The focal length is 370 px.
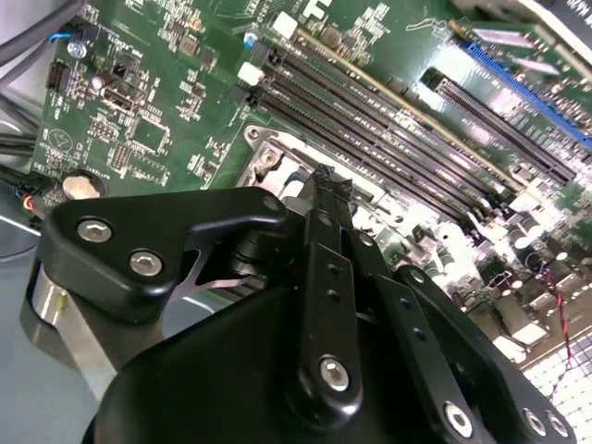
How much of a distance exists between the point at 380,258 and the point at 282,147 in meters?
0.088

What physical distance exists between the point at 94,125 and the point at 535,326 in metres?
0.269

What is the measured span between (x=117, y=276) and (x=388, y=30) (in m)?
0.148

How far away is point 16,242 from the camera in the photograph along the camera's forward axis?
0.679ft

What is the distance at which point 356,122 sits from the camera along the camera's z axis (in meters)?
0.177

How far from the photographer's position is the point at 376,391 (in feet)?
0.235

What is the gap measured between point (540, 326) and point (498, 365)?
0.163m

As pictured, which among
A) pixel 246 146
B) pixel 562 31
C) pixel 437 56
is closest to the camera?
pixel 562 31

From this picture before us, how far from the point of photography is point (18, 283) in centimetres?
19.0

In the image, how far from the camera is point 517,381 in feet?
0.279

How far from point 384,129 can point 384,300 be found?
4.35 inches

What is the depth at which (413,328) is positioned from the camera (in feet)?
0.273

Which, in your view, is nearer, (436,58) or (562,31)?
(562,31)

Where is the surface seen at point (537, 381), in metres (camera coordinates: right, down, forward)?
(0.143, 0.095, 0.213)

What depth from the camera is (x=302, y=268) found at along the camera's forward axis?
0.092 metres

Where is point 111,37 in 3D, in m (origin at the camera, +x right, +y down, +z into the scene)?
(-0.082, -0.082, 0.163)

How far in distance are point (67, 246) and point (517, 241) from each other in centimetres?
21.7

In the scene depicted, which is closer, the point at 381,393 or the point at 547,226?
the point at 381,393

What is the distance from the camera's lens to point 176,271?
0.074 meters

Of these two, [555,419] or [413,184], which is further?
[413,184]

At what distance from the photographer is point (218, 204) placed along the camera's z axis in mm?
101

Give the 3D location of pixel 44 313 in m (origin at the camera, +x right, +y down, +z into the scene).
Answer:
(-0.052, 0.019, 0.076)

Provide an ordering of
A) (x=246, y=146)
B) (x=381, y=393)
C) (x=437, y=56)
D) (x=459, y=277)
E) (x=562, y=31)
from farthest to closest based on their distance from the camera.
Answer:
(x=459, y=277) → (x=246, y=146) → (x=437, y=56) → (x=562, y=31) → (x=381, y=393)
